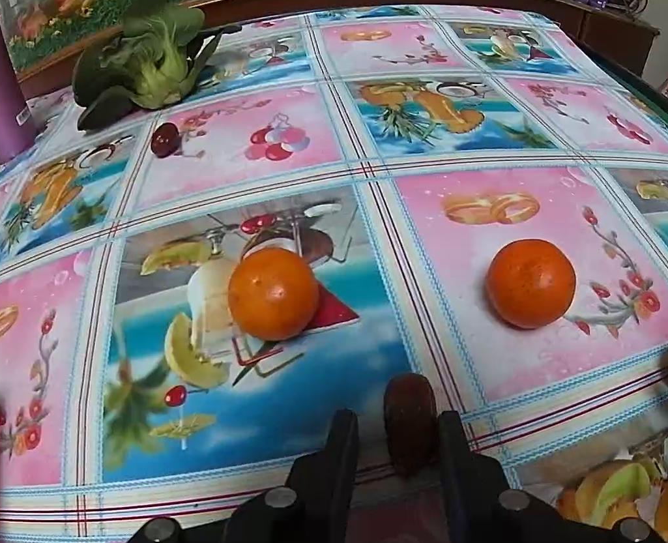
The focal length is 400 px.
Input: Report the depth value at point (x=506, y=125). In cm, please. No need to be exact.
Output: about 25 centimetres
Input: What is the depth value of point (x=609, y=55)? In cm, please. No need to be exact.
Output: about 105 centimetres
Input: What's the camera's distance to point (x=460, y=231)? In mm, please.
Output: about 179 millimetres
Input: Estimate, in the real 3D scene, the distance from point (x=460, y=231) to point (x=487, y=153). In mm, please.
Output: about 76 millimetres
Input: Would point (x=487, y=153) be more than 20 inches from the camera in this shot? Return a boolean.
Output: false
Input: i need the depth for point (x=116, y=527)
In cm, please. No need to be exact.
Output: about 10 centimetres
